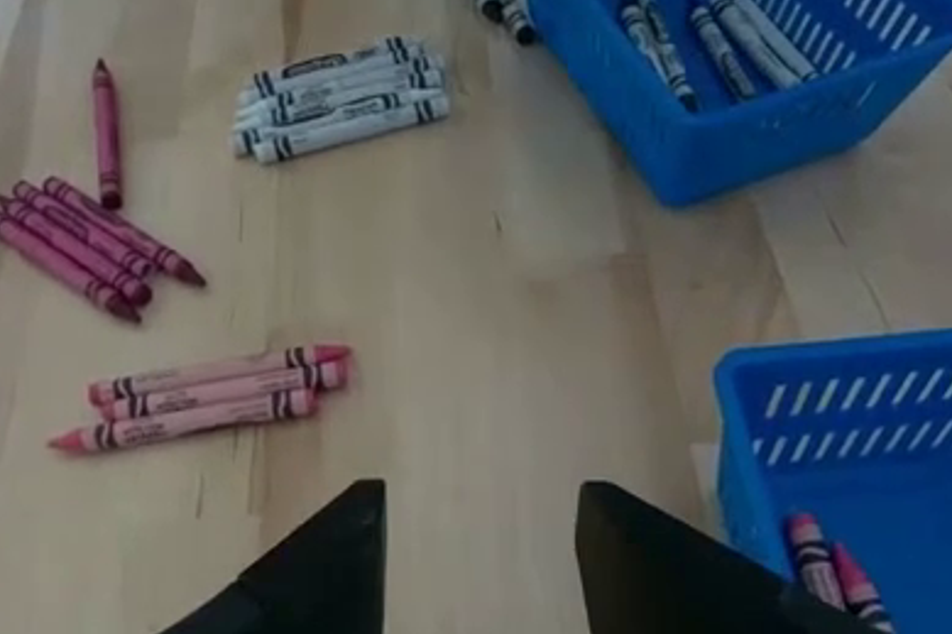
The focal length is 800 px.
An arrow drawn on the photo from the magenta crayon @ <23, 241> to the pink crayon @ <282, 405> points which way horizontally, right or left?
Right
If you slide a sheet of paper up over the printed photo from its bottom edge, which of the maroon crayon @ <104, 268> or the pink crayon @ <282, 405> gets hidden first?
The pink crayon
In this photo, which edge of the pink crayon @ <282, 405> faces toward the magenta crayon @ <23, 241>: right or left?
Left
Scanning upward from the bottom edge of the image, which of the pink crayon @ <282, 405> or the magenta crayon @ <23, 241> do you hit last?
The magenta crayon
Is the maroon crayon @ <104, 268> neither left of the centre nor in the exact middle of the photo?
No
